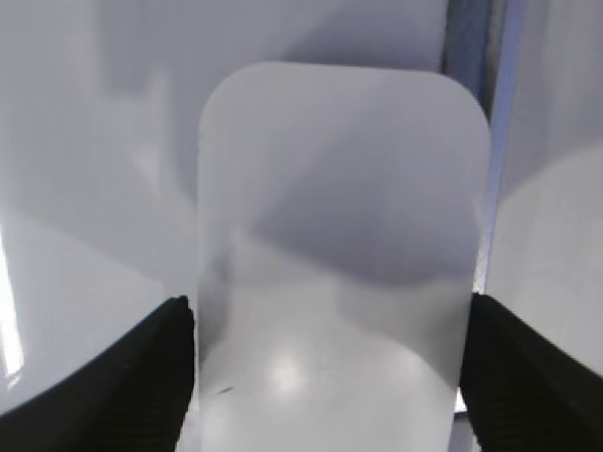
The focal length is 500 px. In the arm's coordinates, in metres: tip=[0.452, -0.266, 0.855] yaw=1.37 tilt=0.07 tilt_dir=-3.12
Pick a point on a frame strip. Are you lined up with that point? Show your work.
Frame strip: pixel (475, 57)
Going straight down, the gripper lands at: (324, 326)
Gap right in the picture ≈ 0.039 m
Gap up in the picture ≈ 0.061 m
Picture right, in the arm's axes = (cos(yaw), sin(yaw)) = (cos(1.37), sin(1.37)) = (0.199, 0.980)
Picture up, in the arm's axes = (-sin(yaw), cos(yaw)) = (-0.980, 0.199)
Move = gap right · picture right + gap up · picture up = 0.039 · (0.199, 0.980) + 0.061 · (-0.980, 0.199) = (-0.052, 0.050) m
Goal = tip + move = (0.452, -0.266) + (-0.052, 0.050) = (0.400, -0.216) m
Length of the move = √((-0.052)² + 0.050²) = 0.072 m
Lined up (within 0.02 m)? 0.072 ≥ 0.02, so no
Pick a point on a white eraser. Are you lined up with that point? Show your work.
White eraser: pixel (337, 250)
Going straight down, the gripper lands at: (324, 326)
Gap right in the picture ≈ 0.003 m
Gap up in the picture ≈ 0.024 m
Picture right, in the arm's axes = (cos(yaw), sin(yaw)) = (cos(1.37), sin(1.37)) = (0.199, 0.980)
Picture up, in the arm's axes = (-sin(yaw), cos(yaw)) = (-0.980, 0.199)
Move = gap right · picture right + gap up · picture up = 0.003 · (0.199, 0.980) + 0.024 · (-0.980, 0.199) = (-0.023, 0.008) m
Goal = tip + move = (0.452, -0.266) + (-0.023, 0.008) = (0.429, -0.258) m
Length of the move = √((-0.023)² + 0.008²) = 0.024 m
Lined up (within 0.02 m)? 0.024 ≥ 0.02, so no
